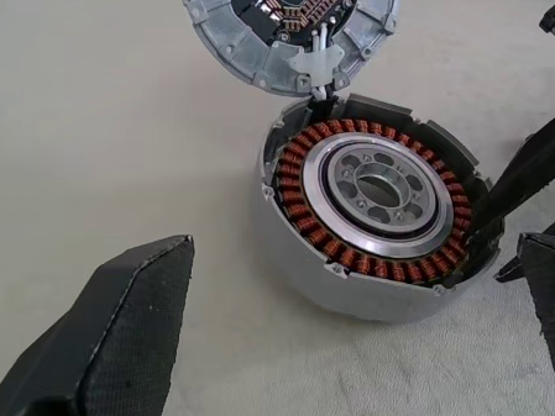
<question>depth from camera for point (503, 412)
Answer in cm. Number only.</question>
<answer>13.7</answer>
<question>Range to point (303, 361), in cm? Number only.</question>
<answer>15.0</answer>
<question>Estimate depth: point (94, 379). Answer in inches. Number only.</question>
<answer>2.4</answer>
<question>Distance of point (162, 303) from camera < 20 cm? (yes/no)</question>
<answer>yes</answer>
